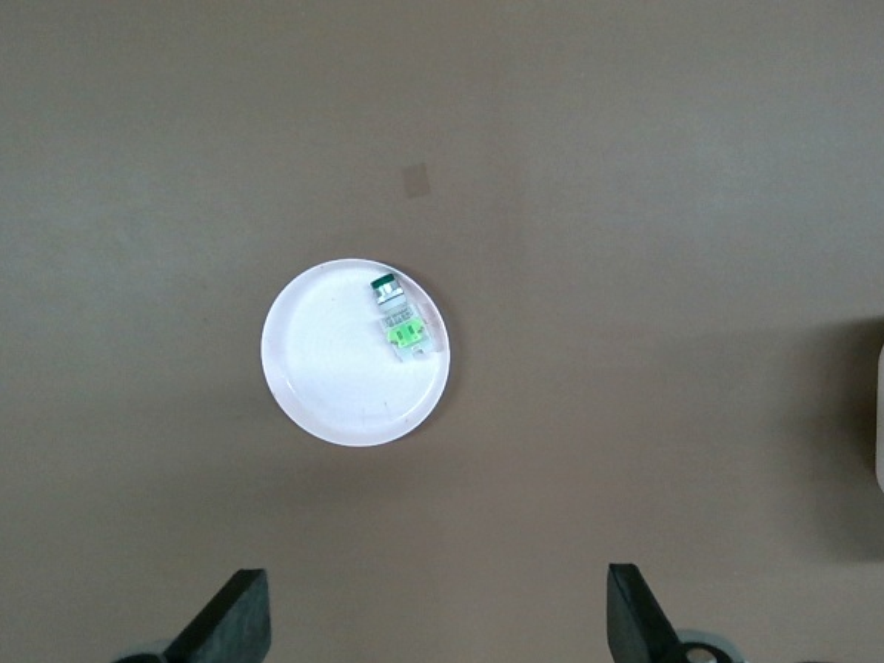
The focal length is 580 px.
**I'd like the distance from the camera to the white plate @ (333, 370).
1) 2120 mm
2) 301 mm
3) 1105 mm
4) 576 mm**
4

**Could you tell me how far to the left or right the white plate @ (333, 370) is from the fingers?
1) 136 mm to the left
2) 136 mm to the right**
1

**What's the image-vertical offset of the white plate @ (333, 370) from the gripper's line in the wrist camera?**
17 mm up.

